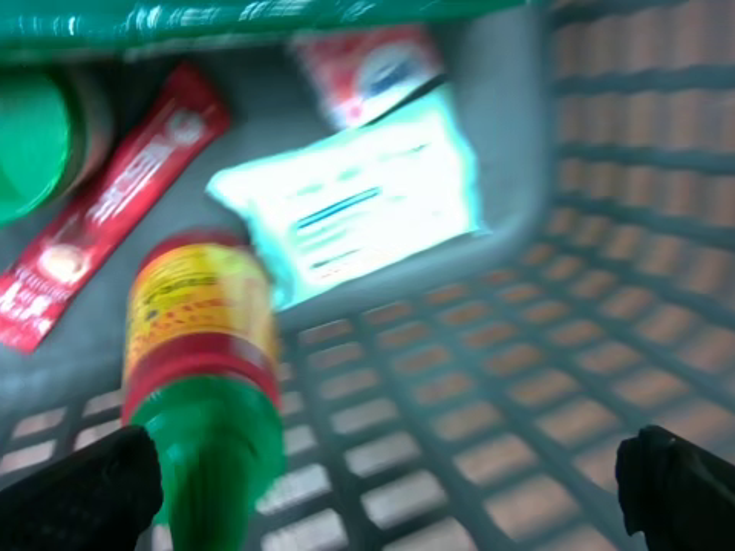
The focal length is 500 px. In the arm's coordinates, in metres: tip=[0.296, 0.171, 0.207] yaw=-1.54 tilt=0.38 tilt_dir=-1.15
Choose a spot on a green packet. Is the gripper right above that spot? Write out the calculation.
Green packet: pixel (359, 199)
Where the gripper would land: (279, 249)
Error right in the image: about 0.040 m
Error up in the image: about 0.022 m
Image right, in the arm's axes = (cos(yaw), sin(yaw)) = (cos(-1.54), sin(-1.54)) = (0.031, -1.000)
Image up, in the arm's axes = (-sin(yaw), cos(yaw)) = (1.000, 0.031)
Move = error right * image right + error up * image up = 0.040 * (0.031, -1.000) + 0.022 * (1.000, 0.031) = (0.023, -0.039) m
Goal = tip + move = (0.296, 0.171) + (0.023, -0.039) = (0.319, 0.132) m
Distance to move = sqrt(0.023^2 + (-0.039)^2) = 0.045 m
Lined up (within 0.02 m)? 0.045 >= 0.02, so no
